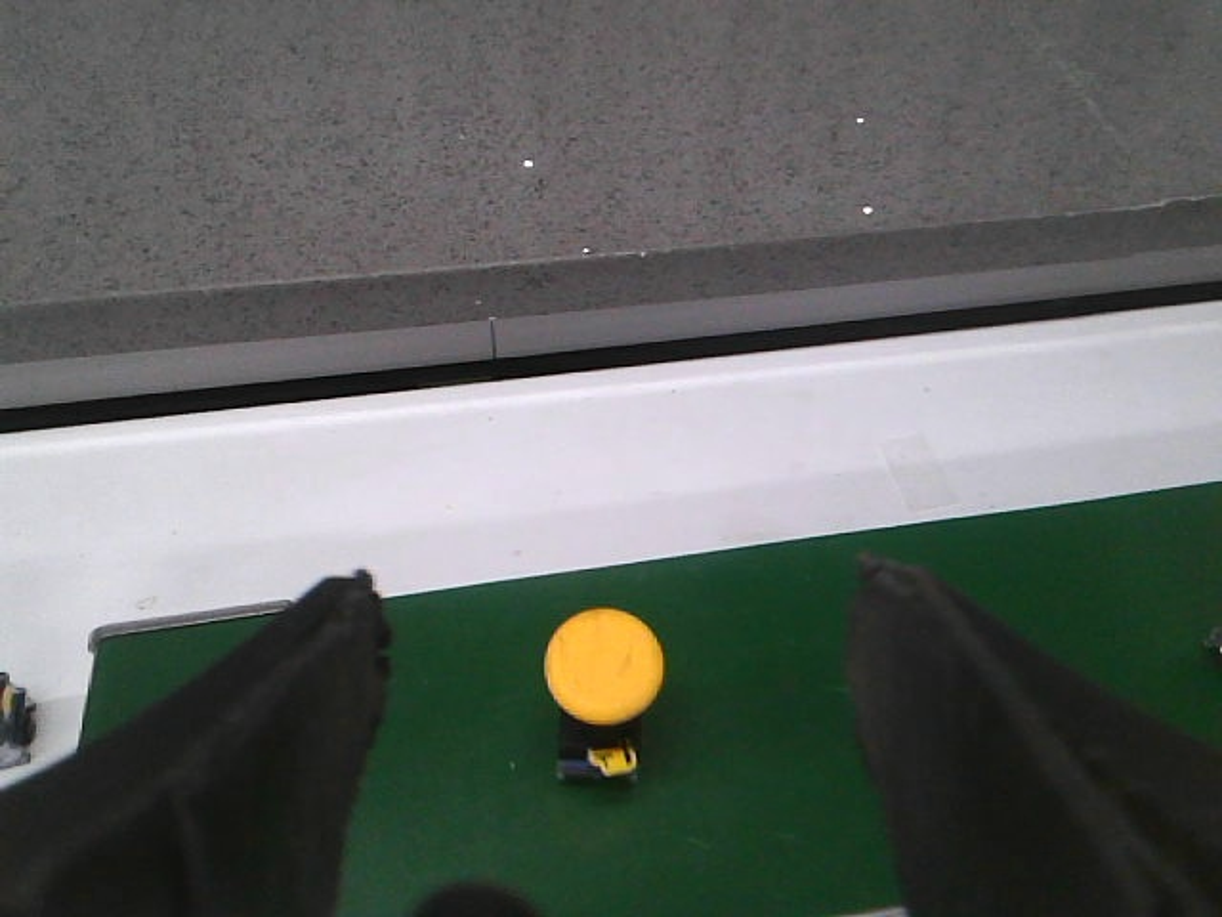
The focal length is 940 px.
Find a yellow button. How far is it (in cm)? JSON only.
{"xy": [604, 667], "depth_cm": 30.7}
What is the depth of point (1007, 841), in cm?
7.7
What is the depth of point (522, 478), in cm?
51.5
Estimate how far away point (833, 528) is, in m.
0.497
